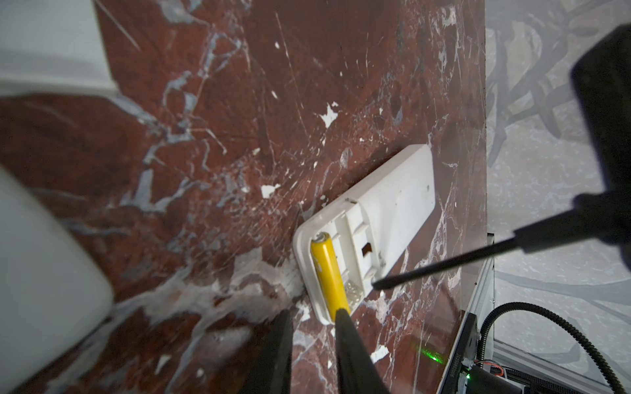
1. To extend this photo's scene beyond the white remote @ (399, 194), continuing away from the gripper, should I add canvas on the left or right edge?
right
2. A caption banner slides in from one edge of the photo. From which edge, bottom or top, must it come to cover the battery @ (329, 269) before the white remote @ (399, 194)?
bottom
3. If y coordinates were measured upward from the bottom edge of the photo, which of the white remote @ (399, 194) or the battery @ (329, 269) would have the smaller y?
the battery
